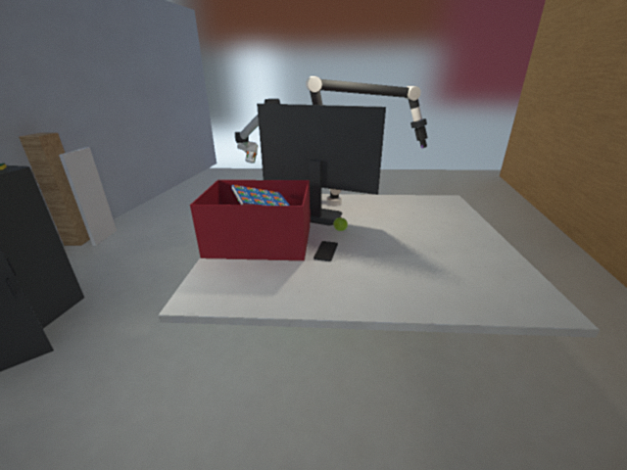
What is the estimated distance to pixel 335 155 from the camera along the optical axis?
1.38m

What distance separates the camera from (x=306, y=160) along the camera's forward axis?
1.45 m

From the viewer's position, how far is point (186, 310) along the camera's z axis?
938 mm

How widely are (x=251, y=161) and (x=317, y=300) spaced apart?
1307 mm

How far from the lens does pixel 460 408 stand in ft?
5.35

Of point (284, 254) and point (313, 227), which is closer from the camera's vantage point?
point (284, 254)

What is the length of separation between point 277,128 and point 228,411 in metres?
1.44

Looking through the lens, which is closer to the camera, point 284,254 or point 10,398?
point 284,254

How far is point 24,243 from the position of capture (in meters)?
2.01

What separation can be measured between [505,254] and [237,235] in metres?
1.02

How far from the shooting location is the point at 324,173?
144.2cm

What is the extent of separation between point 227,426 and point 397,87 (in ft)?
6.09

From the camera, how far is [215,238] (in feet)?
3.81

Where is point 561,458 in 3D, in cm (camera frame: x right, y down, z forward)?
(111.6, 100.6, 141.6)

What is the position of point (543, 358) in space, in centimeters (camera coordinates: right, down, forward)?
(139.3, 75.2, 191.2)

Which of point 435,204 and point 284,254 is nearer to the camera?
point 284,254

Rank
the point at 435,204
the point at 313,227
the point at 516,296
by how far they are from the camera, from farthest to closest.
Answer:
the point at 435,204 → the point at 313,227 → the point at 516,296

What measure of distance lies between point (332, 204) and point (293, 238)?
1.911ft

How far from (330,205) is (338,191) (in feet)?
0.28

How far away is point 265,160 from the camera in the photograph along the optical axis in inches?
60.25

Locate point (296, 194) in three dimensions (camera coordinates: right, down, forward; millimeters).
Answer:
(-75, -178, 1377)

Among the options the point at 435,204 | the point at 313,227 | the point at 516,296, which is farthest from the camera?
the point at 435,204

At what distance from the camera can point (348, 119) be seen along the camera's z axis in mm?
1299
